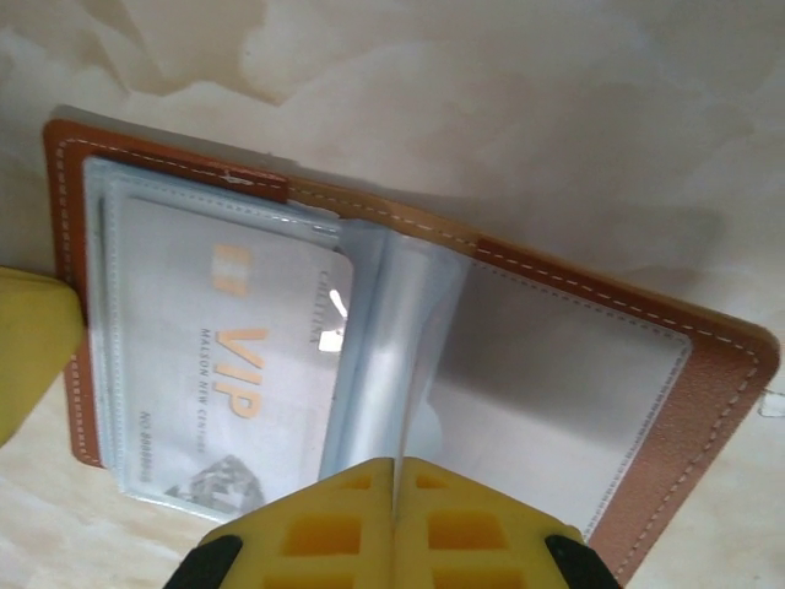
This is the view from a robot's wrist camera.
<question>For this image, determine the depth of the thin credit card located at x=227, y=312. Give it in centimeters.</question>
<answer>approximately 11.6cm</answer>
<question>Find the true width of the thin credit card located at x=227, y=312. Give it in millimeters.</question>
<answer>approximately 60mm</answer>
